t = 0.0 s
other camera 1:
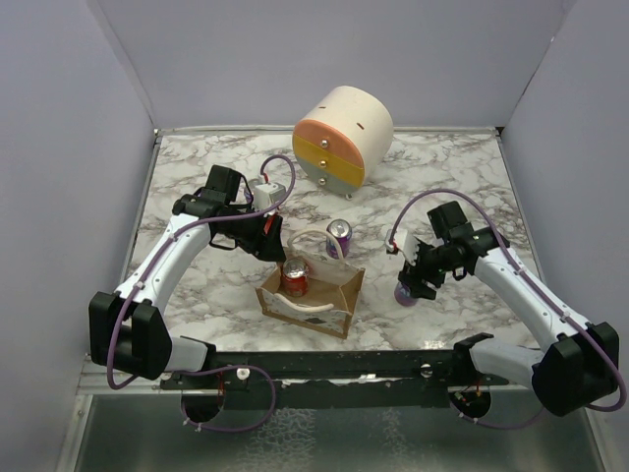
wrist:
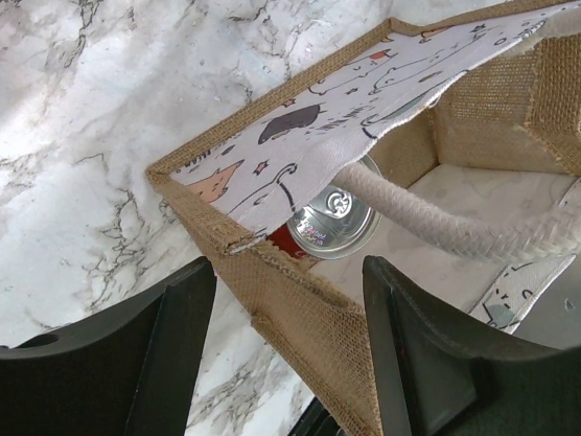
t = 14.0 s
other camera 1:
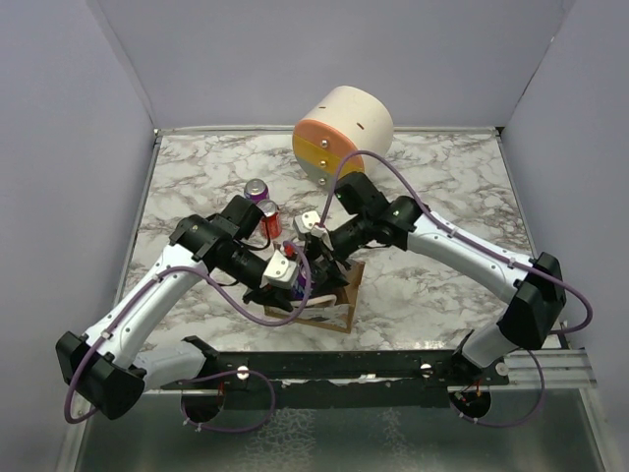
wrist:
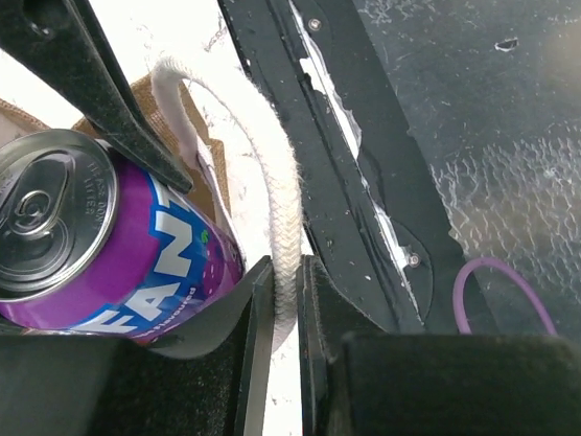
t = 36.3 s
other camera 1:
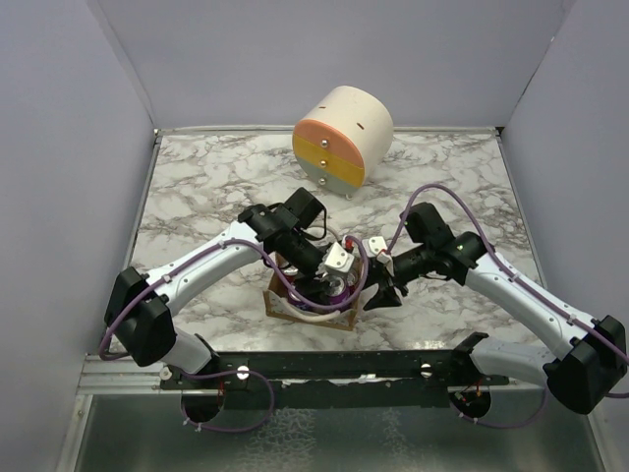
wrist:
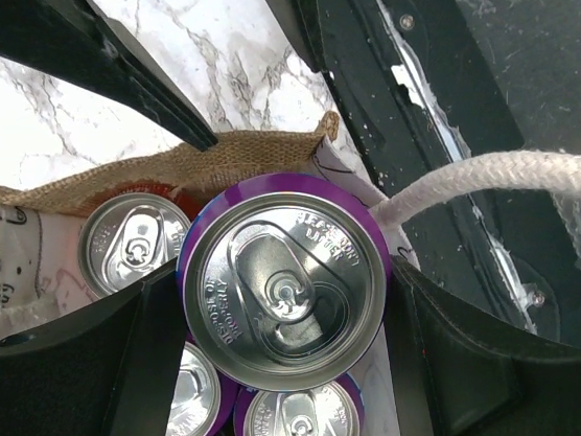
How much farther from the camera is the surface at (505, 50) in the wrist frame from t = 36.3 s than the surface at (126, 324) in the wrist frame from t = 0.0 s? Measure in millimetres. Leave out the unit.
237
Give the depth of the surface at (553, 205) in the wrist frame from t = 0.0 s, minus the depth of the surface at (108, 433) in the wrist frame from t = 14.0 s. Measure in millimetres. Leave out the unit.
193
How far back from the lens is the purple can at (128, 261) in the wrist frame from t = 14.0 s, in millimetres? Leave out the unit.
122
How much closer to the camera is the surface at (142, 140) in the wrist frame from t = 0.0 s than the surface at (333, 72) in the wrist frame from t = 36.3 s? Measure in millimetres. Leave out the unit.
62
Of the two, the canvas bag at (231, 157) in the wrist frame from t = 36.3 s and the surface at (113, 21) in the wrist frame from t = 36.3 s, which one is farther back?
canvas bag at (231, 157) in the wrist frame from t = 36.3 s
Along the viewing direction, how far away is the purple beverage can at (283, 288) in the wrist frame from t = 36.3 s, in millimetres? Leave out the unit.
109
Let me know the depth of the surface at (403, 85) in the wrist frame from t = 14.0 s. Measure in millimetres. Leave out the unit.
388
